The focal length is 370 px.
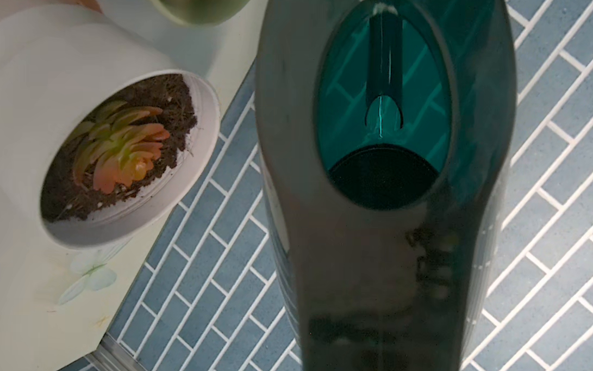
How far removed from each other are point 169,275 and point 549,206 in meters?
0.584

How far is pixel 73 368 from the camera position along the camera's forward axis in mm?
688

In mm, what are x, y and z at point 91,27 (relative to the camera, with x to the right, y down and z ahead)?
(-111, -81, 240)

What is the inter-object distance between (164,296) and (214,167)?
23.5cm

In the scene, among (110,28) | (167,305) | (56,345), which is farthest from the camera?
(167,305)

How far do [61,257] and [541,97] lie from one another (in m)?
0.593

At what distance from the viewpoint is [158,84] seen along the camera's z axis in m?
0.268

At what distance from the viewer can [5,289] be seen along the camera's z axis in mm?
440

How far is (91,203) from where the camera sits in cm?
28.0

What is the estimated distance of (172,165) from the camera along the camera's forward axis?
321mm

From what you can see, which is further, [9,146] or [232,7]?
[232,7]

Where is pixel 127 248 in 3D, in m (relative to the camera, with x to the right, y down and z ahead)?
(-0.233, 0.087, 0.571)

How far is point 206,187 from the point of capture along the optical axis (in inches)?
23.32

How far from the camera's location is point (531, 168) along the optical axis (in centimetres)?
41.9

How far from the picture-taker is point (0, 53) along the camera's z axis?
226mm

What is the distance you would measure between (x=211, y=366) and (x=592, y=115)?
0.667 metres

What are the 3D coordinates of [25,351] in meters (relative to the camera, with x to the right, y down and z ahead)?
(-0.343, 0.203, 0.535)

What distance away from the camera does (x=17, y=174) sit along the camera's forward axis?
8.61 inches

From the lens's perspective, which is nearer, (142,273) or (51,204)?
(51,204)

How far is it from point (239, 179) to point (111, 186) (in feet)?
0.963

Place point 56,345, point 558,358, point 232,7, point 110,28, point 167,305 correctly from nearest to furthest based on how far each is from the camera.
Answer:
point 110,28 < point 232,7 < point 558,358 < point 56,345 < point 167,305

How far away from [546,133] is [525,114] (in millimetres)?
33

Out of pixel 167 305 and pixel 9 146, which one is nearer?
pixel 9 146
